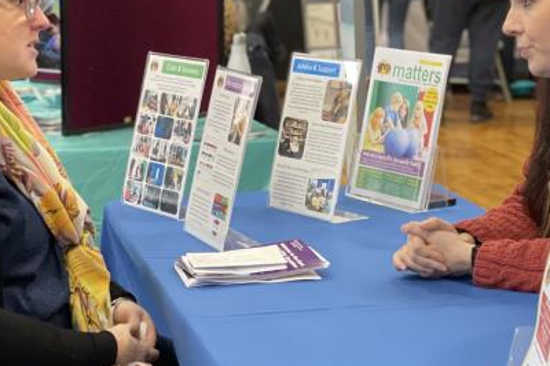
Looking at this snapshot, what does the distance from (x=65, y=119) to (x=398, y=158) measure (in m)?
1.11

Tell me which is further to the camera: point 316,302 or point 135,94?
point 135,94

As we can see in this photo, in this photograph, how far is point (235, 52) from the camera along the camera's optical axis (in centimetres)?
404

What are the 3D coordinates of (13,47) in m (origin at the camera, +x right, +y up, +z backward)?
(-0.37, 0.19, -1.86)

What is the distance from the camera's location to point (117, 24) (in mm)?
3309

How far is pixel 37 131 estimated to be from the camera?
80.3 inches

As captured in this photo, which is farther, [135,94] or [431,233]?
[135,94]

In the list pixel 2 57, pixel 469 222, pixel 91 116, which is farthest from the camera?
pixel 91 116

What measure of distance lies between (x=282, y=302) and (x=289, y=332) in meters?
0.16

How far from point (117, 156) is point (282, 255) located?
42.5 inches

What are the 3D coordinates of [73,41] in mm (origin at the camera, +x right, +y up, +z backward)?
(-488, 342, -3218)

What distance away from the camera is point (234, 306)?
1.89m

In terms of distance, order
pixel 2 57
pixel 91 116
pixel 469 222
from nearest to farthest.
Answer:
1. pixel 2 57
2. pixel 469 222
3. pixel 91 116

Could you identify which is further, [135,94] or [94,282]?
[135,94]

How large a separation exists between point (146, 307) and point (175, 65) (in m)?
0.54

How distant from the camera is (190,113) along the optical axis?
2.48 meters

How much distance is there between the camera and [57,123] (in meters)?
3.44

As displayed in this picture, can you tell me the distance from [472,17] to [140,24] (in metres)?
4.31

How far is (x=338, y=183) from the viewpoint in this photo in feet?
7.93

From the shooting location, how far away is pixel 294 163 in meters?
2.50

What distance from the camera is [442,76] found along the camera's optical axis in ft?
7.72

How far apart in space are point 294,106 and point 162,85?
0.28m

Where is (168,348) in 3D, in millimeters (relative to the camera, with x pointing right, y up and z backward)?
(-169, -262, -2105)
